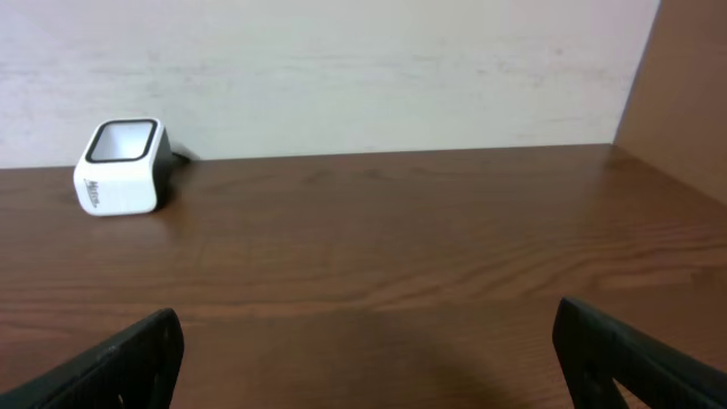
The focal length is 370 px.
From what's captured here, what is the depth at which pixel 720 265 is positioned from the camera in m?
0.381

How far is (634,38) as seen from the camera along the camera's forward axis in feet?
1.900

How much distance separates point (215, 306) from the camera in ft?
1.068

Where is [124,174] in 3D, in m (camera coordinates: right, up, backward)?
(-0.273, 0.033, -0.424)

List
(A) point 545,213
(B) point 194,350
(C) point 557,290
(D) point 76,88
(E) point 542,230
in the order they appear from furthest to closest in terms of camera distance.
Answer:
(D) point 76,88
(A) point 545,213
(E) point 542,230
(C) point 557,290
(B) point 194,350

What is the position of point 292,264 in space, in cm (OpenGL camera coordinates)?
(-6.9, -6.2, -37.5)

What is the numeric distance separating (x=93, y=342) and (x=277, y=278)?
0.500 feet

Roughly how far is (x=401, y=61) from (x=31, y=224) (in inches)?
20.68

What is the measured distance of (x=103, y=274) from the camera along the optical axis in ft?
1.179

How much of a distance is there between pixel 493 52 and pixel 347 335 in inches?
18.94

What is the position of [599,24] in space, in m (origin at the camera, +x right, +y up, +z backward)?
(0.369, 0.275, -0.563)

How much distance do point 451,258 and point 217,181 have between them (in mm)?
345

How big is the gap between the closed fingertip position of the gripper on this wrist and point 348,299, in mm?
245

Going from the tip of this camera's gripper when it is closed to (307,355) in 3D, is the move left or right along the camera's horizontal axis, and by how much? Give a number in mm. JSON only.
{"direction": "left", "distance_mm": 41}

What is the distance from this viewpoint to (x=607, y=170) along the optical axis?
57.2 cm

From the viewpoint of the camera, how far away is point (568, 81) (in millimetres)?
602

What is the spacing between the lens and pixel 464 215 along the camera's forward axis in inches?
17.97

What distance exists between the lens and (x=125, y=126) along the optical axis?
0.480m

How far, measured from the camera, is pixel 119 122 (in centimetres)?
48.4

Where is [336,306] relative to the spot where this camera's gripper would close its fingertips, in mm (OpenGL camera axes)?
(-20, -57, -232)

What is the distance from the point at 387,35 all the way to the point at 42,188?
532mm

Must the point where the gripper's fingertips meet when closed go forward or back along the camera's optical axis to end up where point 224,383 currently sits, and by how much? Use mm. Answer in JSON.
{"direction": "forward", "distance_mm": 168}

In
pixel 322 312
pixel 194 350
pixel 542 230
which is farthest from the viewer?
pixel 542 230

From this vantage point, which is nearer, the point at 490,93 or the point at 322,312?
the point at 322,312

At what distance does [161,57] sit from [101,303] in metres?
0.353

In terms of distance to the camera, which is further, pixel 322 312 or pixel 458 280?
pixel 458 280

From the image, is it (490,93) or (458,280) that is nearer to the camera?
(458,280)
